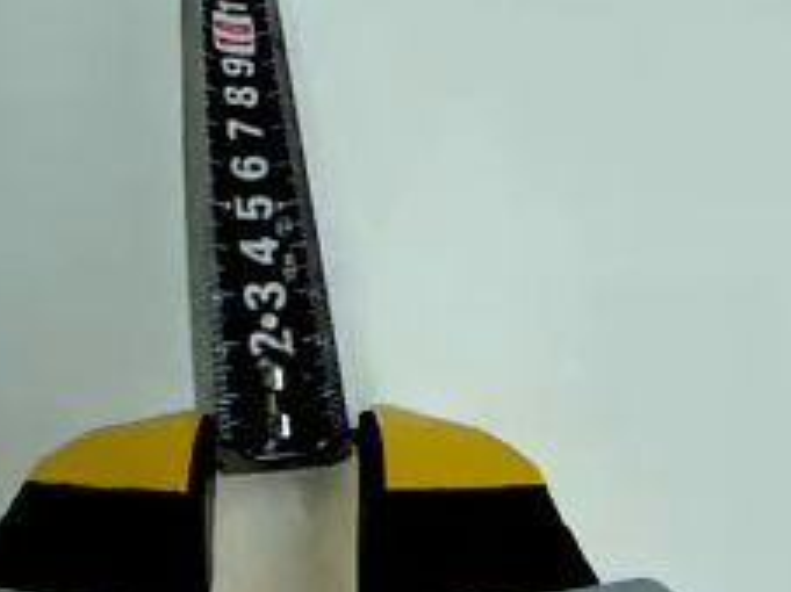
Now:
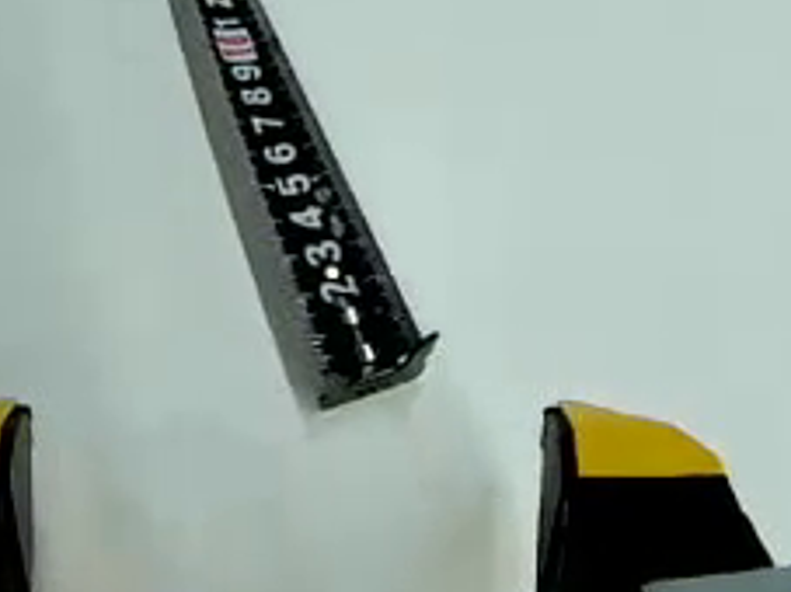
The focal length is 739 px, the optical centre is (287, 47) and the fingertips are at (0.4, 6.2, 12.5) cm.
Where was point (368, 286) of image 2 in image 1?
[304, 347]
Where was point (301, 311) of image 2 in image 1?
[220, 360]
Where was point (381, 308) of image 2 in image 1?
[312, 376]
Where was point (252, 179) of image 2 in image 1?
[208, 192]
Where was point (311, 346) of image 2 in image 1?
[220, 403]
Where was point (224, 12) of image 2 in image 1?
out of view
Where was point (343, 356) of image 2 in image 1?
[251, 426]
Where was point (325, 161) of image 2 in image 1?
[297, 187]
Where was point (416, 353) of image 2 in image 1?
[340, 441]
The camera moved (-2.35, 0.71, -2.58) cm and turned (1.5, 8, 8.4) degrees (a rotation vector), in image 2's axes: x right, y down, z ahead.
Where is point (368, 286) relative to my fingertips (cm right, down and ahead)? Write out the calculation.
In image 1: (304, 347)
Lens distortion: large, but it has little effect on this depth
Corrected for the turn = (304, 347) rotated by (-1.5, -8, -8.4) degrees = (246, 372)
Shift in x = 246 - 368 = -122 px
Pixels from centre = 246 - 287 = -41 px
Depth = (focal length * move right - pixels from centre * move ahead) / shift = (739 * (-2.35) - (-41) * (-2.58)) / (-122) = (-1736.65 - 105.78) / (-122) = -1842.43 / (-122) = 15.1 cm
Right of the camera ~ 1.7 cm
Down from the camera ~ 5.1 cm
Offset = (right, down, depth) - fingertips = (1.7, 5.1, 15.1) - (0.4, 6.2, 12.5) = (1.3, -1.1, 2.6) cm
Between the fingers? no
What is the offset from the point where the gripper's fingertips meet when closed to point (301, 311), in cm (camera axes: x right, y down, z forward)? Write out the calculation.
In image 1: (220, 360)
Lens distortion: large, but it has little effect on this depth
Corrected for the turn = (220, 360) rotated by (-1.5, -8, -8.4) degrees = (163, 403)
Shift in x = 163 - 301 = -138 px
Pixels from centre = 163 - 287 = -124 px
Depth = (focal length * move right - pixels from centre * move ahead) / shift = (739 * (-2.35) - (-124) * (-2.58)) / (-138) = (-1736.65 - 319.92) / (-138) = -2056.57 / (-138) = 14.9 cm
Right of the camera ~ 0.3 cm
Down from the camera ~ 5.6 cm
Offset = (right, down, depth) - fingertips = (0.3, 5.6, 14.9) - (0.4, 6.2, 12.5) = (-0.1, -0.6, 2.4) cm
Between the fingers? no
